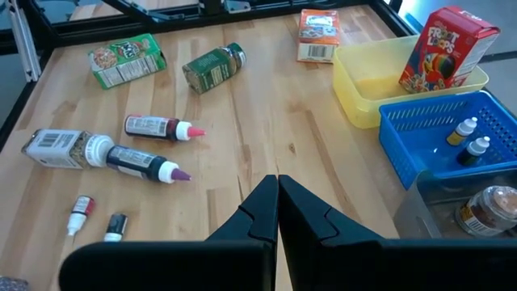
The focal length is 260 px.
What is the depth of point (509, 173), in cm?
29.6
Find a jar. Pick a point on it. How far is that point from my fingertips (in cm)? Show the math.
Where the fingertips would meet: pixel (282, 188), depth ≈ 10.9 cm
Jar: pixel (67, 149), depth ≈ 34.9 cm
Ahead = object depth - fingertip depth = 34.9 - 10.9 = 24.0 cm
Right of the fingertips ≈ -26.4 cm
Down from the fingertips ≈ -1.1 cm
Distance = √(ahead² + right² + down²) = √(24.0² + (-26.4)² + (-1.1)²) = 35.7 cm
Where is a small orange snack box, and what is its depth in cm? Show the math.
Location: (318, 35)
Edge pixels: (299, 35), (338, 37)
Span in pixels = √((338 - 299)² + (37 - 35)²) = 39 px
Real span ≈ 7.1 cm
Distance from the camera = focal length · real span / span in pixels = 260 · 7.1 / 39 = 47.3 cm
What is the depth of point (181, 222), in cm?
32.5
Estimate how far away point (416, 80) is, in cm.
41.1
